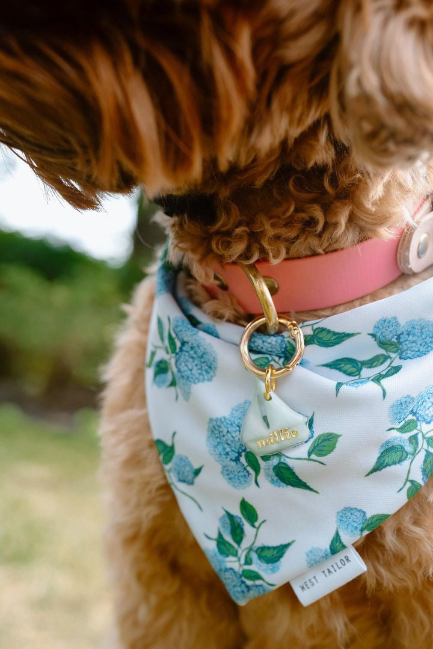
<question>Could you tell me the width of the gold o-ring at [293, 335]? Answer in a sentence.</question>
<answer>The physical width of the gold o-ring at [293, 335] comes out to 28 mm.</answer>
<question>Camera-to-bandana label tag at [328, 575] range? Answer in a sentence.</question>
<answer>In camera coordinates, the bandana label tag at [328, 575] has a depth of 410 mm.</answer>
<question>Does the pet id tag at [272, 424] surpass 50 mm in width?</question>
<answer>no</answer>
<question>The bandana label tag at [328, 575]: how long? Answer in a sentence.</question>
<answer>At full length, the bandana label tag at [328, 575] measures close to 33 mm.</answer>
